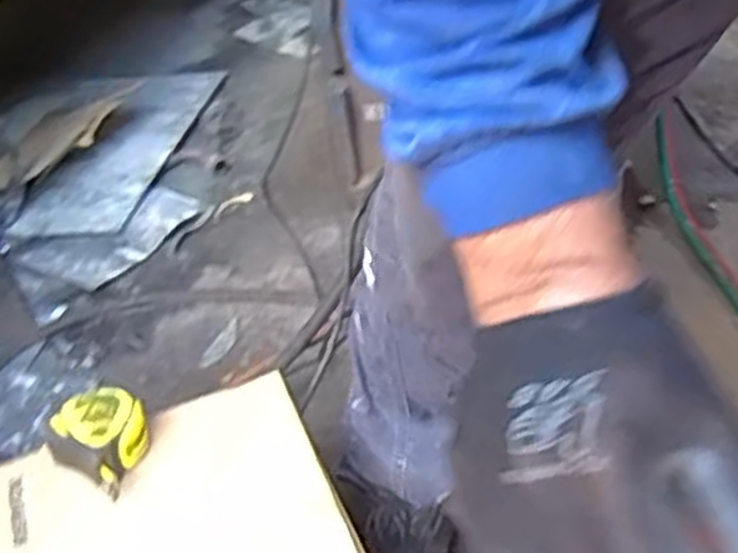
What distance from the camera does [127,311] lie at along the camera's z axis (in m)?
1.250

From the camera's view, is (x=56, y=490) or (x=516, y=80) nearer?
(x=516, y=80)

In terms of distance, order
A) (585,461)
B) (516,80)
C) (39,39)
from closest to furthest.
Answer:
(585,461) → (516,80) → (39,39)

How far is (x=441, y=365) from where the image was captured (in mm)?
673

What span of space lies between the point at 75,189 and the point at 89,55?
552 millimetres

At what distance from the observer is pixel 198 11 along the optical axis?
7.014ft

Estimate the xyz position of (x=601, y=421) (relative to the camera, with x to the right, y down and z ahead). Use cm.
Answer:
(7.7, 4.8, 29.9)

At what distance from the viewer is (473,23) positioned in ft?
1.082

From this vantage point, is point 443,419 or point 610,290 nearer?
point 610,290

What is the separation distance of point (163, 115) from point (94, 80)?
28.6 cm

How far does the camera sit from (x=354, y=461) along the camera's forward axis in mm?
818

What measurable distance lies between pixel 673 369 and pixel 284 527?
38.3 centimetres

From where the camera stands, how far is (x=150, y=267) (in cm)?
133.1

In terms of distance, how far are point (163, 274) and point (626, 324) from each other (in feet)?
3.471

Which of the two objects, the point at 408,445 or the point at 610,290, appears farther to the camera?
the point at 408,445

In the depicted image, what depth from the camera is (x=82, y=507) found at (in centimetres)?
66.2

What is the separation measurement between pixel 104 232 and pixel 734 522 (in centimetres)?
122.1

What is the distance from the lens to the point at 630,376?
314mm

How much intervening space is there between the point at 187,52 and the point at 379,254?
1407mm

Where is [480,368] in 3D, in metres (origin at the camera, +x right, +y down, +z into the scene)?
(0.044, 0.036, 0.354)

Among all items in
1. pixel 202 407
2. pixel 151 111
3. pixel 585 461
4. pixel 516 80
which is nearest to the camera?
pixel 585 461

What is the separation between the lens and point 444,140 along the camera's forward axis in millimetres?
342

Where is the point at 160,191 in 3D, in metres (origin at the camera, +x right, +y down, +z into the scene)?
(-0.339, -0.139, 1.477)
